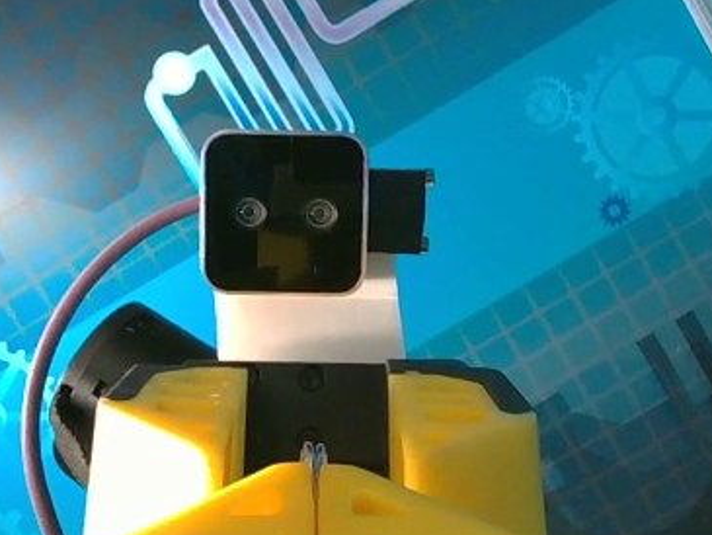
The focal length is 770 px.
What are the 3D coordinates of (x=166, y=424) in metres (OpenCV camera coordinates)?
(-0.031, 0.026, 0.126)

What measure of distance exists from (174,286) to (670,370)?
1.618ft

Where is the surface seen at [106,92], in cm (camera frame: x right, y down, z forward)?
(-23.9, -16.7, 70.7)

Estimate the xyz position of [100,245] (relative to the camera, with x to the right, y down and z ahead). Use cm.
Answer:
(-24.9, -2.2, 72.9)

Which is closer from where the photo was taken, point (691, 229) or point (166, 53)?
point (166, 53)

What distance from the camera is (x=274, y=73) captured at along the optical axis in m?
0.714

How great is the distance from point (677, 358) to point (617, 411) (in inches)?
3.08

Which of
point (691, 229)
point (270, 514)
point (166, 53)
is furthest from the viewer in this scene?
point (691, 229)

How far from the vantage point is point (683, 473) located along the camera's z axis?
790 mm

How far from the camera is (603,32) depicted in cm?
72.5

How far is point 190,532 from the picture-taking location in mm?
74

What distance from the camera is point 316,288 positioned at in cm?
20.3

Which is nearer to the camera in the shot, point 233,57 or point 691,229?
point 233,57

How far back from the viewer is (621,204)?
75.0cm

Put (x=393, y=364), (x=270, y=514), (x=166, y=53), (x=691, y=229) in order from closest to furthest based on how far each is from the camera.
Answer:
(x=270, y=514)
(x=393, y=364)
(x=166, y=53)
(x=691, y=229)

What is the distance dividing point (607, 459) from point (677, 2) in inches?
17.62

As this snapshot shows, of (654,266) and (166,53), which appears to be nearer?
(166,53)

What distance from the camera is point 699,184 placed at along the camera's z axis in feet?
2.463

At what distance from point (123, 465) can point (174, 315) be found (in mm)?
630

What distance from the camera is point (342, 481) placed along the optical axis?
0.086m

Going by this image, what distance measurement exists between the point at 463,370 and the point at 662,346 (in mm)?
652

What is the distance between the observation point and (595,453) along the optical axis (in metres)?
0.784

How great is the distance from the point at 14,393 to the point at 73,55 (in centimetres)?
33.7
